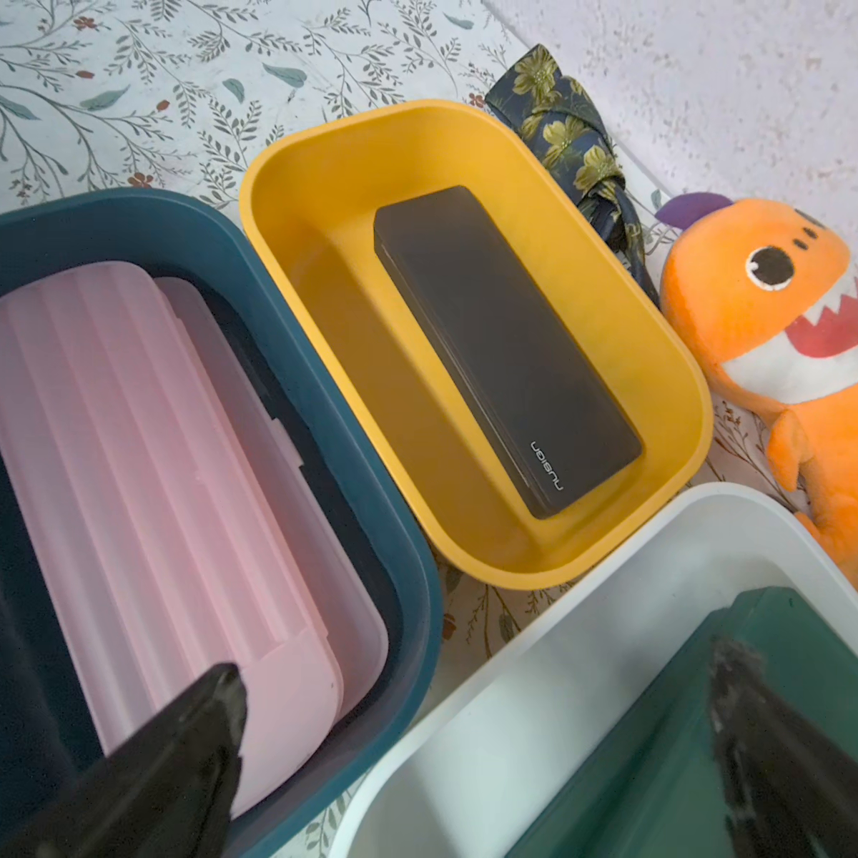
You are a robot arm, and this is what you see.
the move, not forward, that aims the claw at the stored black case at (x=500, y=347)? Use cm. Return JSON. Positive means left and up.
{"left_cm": -1.1, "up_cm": 0.1}
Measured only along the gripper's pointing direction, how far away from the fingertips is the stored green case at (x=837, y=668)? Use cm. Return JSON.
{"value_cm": 8.7}
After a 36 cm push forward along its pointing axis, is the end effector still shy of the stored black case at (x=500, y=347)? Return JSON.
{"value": false}
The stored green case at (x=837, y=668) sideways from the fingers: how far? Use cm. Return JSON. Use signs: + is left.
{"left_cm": -16.2}
